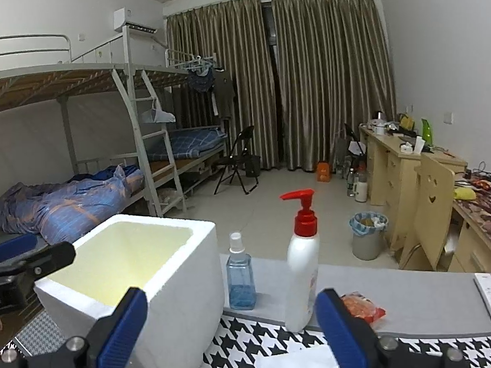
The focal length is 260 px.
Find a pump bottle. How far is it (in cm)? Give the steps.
Location: (302, 268)
Opposite edges: (286, 260), (317, 259)
Apparent size = √((317 - 286)² + (260 - 259)²) = 31 px
Real size ≈ 3.7 cm
Distance from the camera = focal length × real size / apparent size = 260 × 3.7 / 31 = 31.0 cm
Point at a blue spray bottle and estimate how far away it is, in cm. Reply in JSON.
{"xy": [241, 272], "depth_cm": 36.7}
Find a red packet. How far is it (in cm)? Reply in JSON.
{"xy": [361, 308], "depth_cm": 32.6}
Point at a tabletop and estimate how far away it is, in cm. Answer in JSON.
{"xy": [420, 297], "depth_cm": 34.3}
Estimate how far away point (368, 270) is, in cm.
43.5
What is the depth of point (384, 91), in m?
2.733
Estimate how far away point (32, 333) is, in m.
0.336
